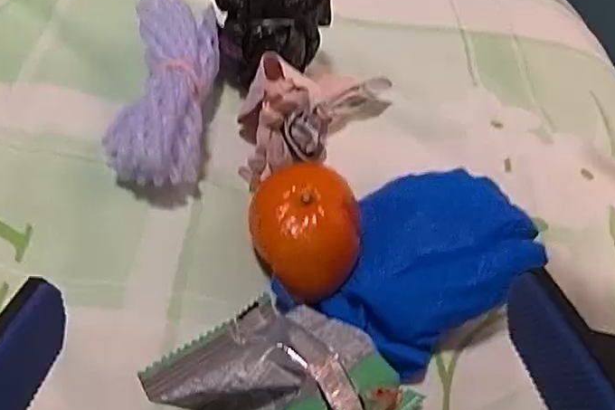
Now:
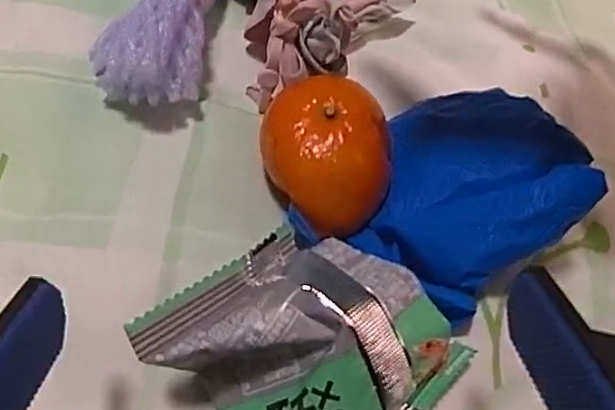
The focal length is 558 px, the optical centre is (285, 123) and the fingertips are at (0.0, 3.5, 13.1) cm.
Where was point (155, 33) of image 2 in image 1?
[159, 125]
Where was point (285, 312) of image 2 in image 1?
[262, 364]
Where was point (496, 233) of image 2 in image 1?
[445, 299]
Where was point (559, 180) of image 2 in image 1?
[501, 254]
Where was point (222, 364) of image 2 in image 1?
[214, 404]
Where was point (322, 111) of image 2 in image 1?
[300, 198]
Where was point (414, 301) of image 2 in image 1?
[367, 357]
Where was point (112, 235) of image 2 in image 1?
[125, 298]
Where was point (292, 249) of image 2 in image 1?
[272, 313]
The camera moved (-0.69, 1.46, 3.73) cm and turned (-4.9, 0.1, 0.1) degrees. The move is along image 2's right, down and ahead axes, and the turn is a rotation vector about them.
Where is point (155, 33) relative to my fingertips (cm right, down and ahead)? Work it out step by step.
Match in image 1: (159, 125)
Lens distortion: small
With the camera's turn undone = (159, 125) rotated by (4.9, -0.1, -0.1) degrees = (158, 77)
Disparity in y = 77 − 33 = 44 px
Pixels from centre = 77 − 123 = -46 px
Depth = (focal length × move down − pixels from centre × move ahead) ÷ disparity = (558 × 1.46 − (-46) × 3.73) ÷ 44 = (814.68 − (-171.58)) ÷ 44 = 986.26 ÷ 44 = 22.4 cm
Right of the camera ≈ -5.4 cm
Down from the camera ≈ -3.8 cm
From the fingertips = (right, down, depth) − fingertips = (-5.4, -3.8, 22.4) − (0.0, 3.5, 13.1) = (-5.4, -7.3, 9.3) cm
Is that point where the fingertips would close? no
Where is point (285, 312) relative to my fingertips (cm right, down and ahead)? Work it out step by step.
Match in image 1: (262, 364)
Lens distortion: large, but it mostly cancels out here
With the camera's turn undone = (262, 364) rotated by (4.9, -0.1, -0.1) degrees = (262, 309)
Disparity in x = 262 − 285 = -23 px
Pixels from centre = 262 − 285 = -23 px
Depth = (focal length × move right − pixels from centre × move ahead) ÷ disparity = (558 × (-0.69) − (-23) × 3.73) ÷ (-23) = (-385.02 − (-85.79)) ÷ (-23) = -299.23 ÷ (-23) = 13.0 cm
Right of the camera ≈ 0.0 cm
Down from the camera ≈ 4.6 cm
From the fingertips = (right, down, depth) − fingertips = (0.0, 4.6, 13.0) − (0.0, 3.5, 13.1) = (0.0, 1.1, -0.1) cm
Is that point where the fingertips would close? maybe
